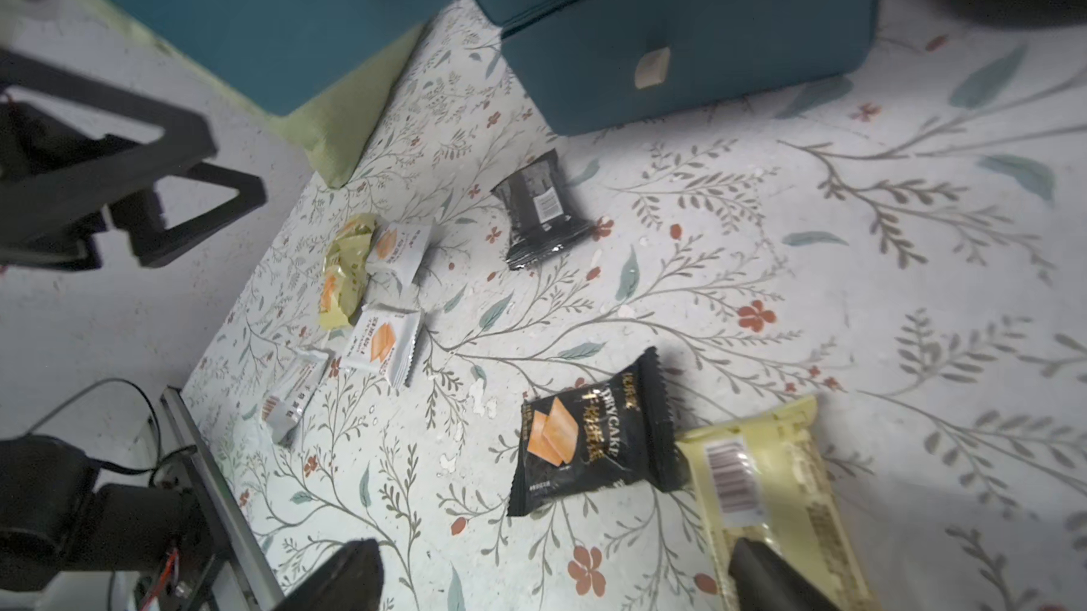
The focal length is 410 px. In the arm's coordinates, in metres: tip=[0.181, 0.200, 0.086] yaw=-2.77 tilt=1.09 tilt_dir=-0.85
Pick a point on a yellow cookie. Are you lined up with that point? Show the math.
Yellow cookie: pixel (769, 483)
Spot straight below the gripper: (674, 577)
Gap right in the picture ≈ 0.042 m
Gap up in the picture ≈ 0.025 m
Picture right, in the arm's axes = (cos(yaw), sin(yaw)) = (cos(-2.77), sin(-2.77)) = (-0.932, -0.363)
Picture up, in the arm's axes = (-sin(yaw), cos(yaw)) = (0.363, -0.932)
Move = gap right · picture right + gap up · picture up = 0.042 · (-0.932, -0.363) + 0.025 · (0.363, -0.932) = (-0.030, -0.039) m
Goal = tip + move = (0.181, 0.200) + (-0.030, -0.039) = (0.151, 0.161) m
Distance to move = √((-0.030)² + (-0.039)²) = 0.049 m
Lined up (within 0.02 m)? 0.049 ≥ 0.02, so no
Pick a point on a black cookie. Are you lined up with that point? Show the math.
Black cookie: pixel (591, 436)
Spot straight below the gripper: (674, 577)
Gap right in the picture ≈ -0.023 m
Gap up in the picture ≈ 0.050 m
Picture right, in the arm's axes = (cos(yaw), sin(yaw)) = (cos(-2.77), sin(-2.77)) = (-0.932, -0.363)
Picture up, in the arm's axes = (-sin(yaw), cos(yaw)) = (0.363, -0.932)
Move = gap right · picture right + gap up · picture up = -0.023 · (-0.932, -0.363) + 0.050 · (0.363, -0.932) = (0.040, -0.038) m
Goal = tip + move = (0.181, 0.200) + (0.040, -0.038) = (0.221, 0.162) m
Distance to move = √(0.040² + (-0.038)²) = 0.055 m
Lined up (within 0.02 m)? 0.055 ≥ 0.02, so no
